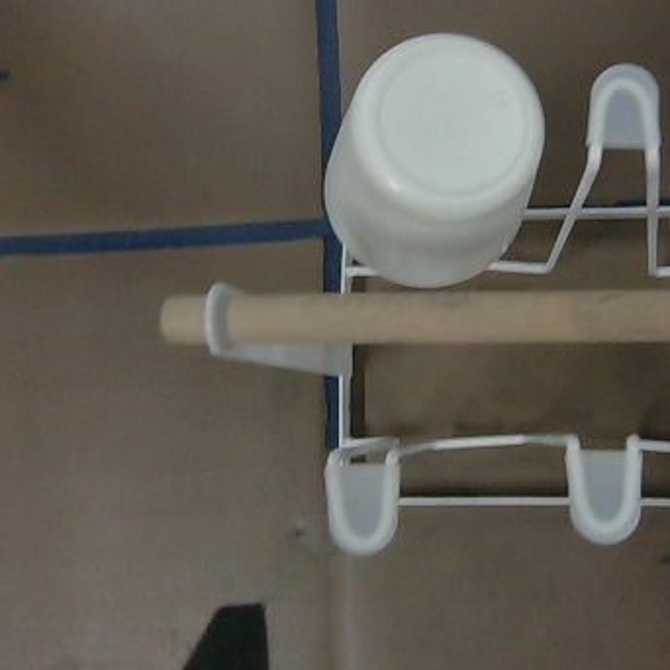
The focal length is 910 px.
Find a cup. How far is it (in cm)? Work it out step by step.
Position in the image: (435, 155)
Edge pixels: (342, 129), (529, 191)
Apparent size = √((529 − 342)² + (191 − 129)²) = 197 px
Actual size ≈ 5.9 cm
Depth = focal length × actual size ÷ apparent size = 910 × 5.9 ÷ 197 = 27.3 cm
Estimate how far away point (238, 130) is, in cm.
43.6
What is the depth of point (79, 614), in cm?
41.6
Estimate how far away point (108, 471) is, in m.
0.422
